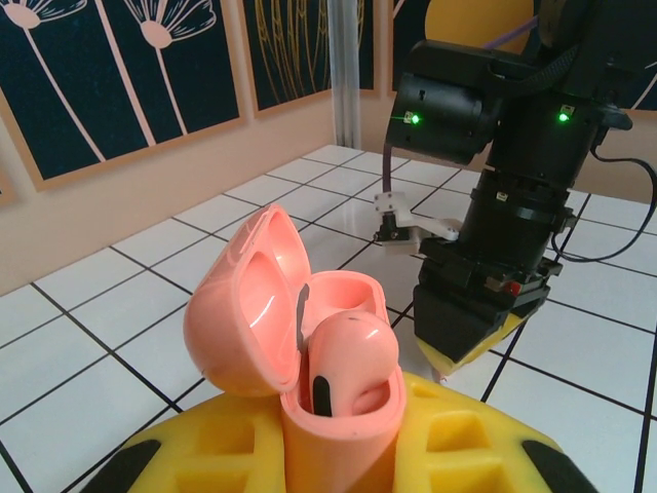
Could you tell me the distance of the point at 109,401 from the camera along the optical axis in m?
0.34

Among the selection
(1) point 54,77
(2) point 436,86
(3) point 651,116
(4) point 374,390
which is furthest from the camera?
(3) point 651,116

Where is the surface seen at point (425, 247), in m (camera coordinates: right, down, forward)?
(0.068, -0.001, 0.280)

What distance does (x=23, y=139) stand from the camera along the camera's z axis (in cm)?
44.9

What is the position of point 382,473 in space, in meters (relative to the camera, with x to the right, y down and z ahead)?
(0.009, 0.037, 0.066)

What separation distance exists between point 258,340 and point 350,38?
0.84 m

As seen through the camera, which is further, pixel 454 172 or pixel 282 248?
pixel 454 172

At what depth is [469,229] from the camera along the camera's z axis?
27.6 centimetres

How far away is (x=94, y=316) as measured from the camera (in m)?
0.43

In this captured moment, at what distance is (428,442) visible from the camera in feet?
0.22

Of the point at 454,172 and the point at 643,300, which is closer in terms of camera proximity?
the point at 643,300

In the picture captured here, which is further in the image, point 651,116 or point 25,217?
point 651,116

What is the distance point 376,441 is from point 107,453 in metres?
0.31

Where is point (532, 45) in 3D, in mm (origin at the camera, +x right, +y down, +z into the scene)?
(318, -314, 622)

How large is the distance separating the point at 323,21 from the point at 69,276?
24.57 inches

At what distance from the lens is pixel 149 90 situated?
1.785 ft

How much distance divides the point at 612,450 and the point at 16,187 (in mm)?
612

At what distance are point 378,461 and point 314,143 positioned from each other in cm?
82.0

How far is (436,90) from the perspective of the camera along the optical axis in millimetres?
245

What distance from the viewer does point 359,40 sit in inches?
31.31

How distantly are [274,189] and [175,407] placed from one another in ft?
1.41

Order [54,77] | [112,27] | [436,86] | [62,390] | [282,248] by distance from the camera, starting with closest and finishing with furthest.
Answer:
[282,248] → [436,86] → [62,390] → [54,77] → [112,27]

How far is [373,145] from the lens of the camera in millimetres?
884
